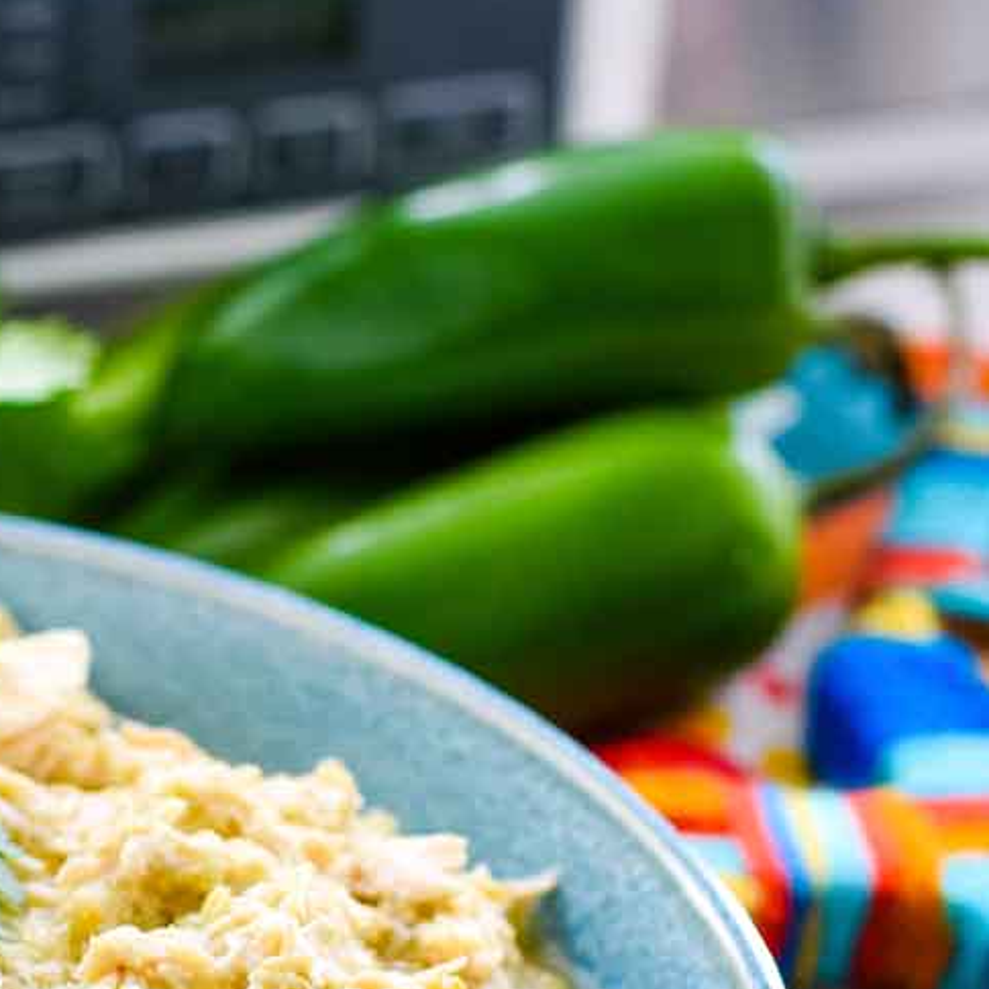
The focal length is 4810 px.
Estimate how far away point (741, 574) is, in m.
0.565
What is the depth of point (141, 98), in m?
0.621
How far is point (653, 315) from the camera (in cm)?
58.2
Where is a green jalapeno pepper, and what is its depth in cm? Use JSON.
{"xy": [518, 306], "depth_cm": 58.0}
